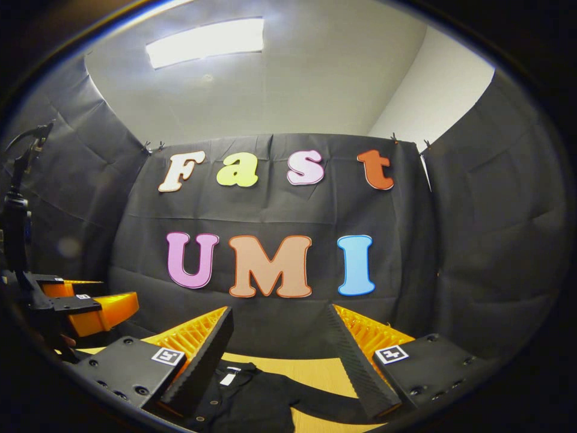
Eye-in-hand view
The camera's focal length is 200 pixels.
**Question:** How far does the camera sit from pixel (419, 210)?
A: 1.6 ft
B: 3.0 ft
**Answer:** B

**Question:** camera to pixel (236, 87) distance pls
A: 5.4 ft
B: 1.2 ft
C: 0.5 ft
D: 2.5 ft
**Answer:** A

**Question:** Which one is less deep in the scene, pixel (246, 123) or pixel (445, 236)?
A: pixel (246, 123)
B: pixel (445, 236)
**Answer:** B

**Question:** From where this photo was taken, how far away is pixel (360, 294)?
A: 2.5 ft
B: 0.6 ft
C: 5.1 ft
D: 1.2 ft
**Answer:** A

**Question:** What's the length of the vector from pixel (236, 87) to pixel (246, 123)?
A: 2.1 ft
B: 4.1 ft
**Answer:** A

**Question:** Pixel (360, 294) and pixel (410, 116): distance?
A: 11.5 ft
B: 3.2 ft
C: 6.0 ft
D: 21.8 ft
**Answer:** C

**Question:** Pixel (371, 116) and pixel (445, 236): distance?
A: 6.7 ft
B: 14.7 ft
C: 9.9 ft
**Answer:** A

